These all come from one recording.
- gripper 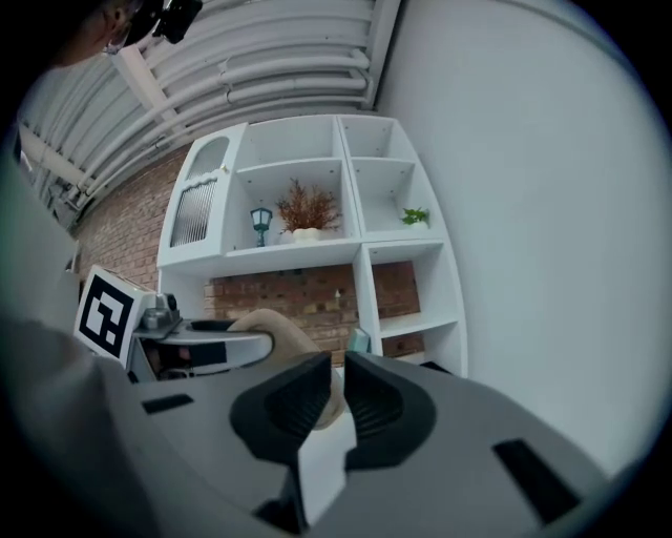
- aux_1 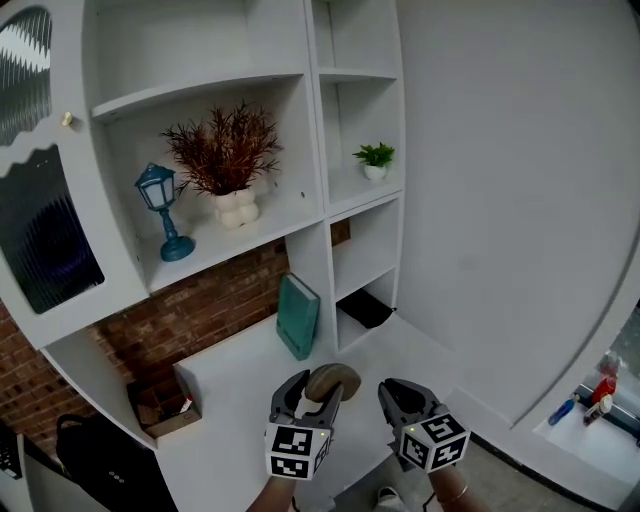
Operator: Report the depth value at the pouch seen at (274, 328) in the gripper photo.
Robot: 0.152 m.
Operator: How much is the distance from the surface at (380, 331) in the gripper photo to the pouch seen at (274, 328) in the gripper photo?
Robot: 0.321 m.
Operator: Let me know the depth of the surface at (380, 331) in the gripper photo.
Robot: 0.397 m.
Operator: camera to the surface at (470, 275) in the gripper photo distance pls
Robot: 0.437 m.
